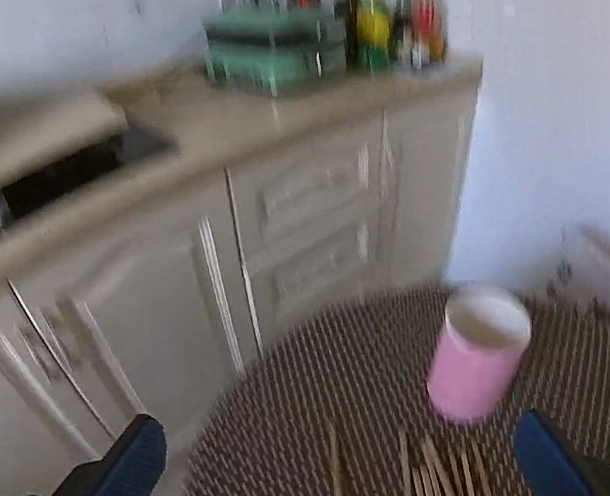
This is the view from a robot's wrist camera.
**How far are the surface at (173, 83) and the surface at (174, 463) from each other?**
Around 98.2 centimeters.

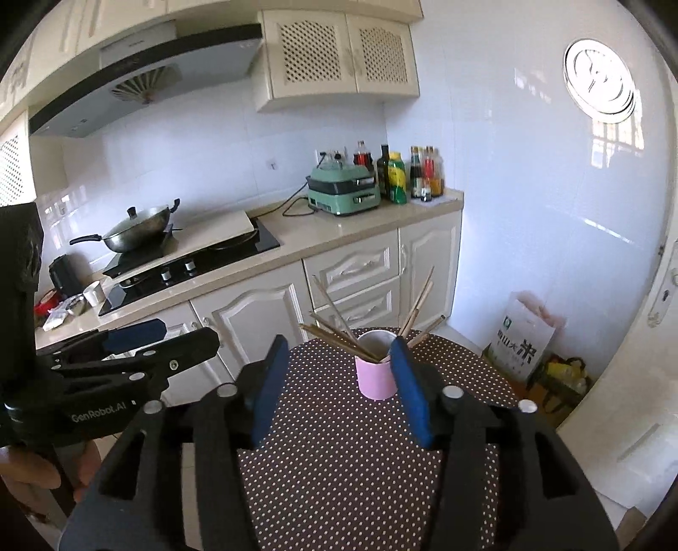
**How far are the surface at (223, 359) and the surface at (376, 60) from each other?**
Around 142.9 centimeters.

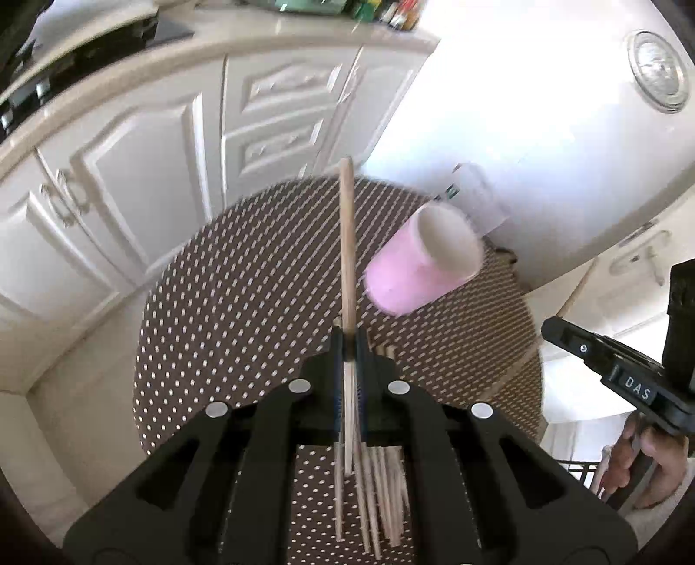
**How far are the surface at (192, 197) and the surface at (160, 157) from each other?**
Around 20.3 centimeters.

